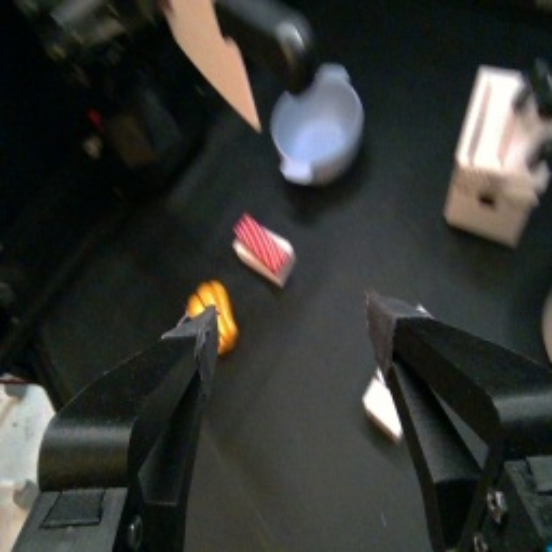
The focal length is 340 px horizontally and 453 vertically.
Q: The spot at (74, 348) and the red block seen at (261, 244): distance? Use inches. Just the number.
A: 13.0
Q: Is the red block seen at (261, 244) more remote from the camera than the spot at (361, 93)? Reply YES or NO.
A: NO.
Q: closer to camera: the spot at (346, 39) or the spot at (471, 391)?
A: spot at (471, 391)
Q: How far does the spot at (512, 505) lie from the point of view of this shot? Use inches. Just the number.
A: 2.7
